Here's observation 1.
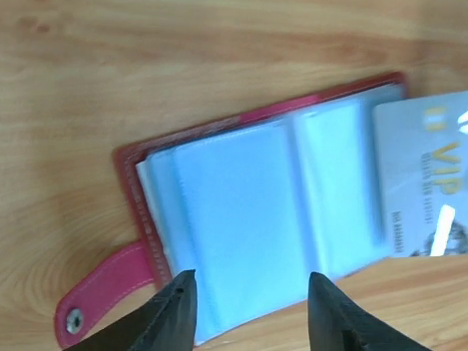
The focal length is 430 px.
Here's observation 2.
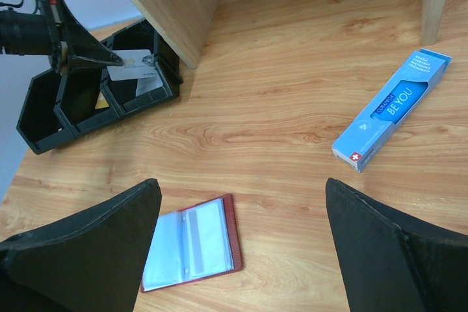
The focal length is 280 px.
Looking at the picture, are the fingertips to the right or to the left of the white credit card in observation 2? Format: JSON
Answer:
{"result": "right"}
